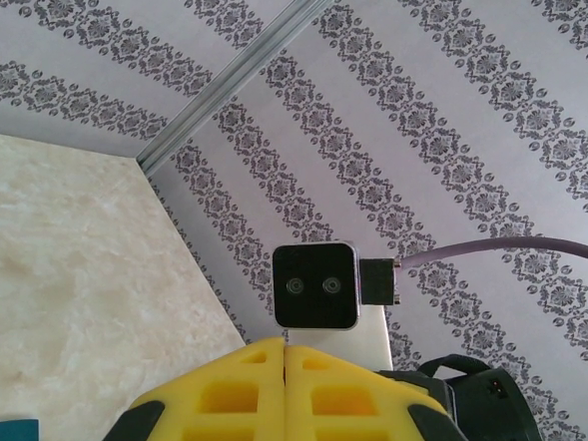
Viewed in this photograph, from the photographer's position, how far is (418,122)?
26.65 inches

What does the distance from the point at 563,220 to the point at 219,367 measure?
0.682 metres

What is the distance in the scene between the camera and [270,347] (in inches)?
3.37

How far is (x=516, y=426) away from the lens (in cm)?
21.4

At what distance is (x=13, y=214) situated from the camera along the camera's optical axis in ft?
1.590

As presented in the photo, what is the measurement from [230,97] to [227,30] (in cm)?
14.1

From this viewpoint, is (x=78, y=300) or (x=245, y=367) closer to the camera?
(x=245, y=367)

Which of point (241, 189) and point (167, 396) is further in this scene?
point (241, 189)

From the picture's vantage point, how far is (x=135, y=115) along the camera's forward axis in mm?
732

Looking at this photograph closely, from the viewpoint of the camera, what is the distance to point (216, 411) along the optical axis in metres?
0.072

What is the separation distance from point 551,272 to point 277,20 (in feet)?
2.111

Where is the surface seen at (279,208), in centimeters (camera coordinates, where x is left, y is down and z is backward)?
(3.0, -2.4, -76.9)

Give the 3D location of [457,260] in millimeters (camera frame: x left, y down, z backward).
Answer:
(-273, 67, -662)

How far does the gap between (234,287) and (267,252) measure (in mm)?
103

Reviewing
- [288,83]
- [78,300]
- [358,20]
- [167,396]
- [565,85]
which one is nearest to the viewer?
[167,396]

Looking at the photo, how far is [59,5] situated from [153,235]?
37.0cm

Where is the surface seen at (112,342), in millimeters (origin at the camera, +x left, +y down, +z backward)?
(229, 154, -487)

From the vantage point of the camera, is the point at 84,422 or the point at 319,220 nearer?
the point at 84,422

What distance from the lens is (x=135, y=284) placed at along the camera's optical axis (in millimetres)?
583

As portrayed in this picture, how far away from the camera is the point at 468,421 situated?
22.0cm

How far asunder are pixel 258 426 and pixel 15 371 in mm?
432

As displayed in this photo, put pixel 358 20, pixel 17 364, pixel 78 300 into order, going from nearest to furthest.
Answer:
pixel 17 364, pixel 78 300, pixel 358 20

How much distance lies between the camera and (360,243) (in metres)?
0.715
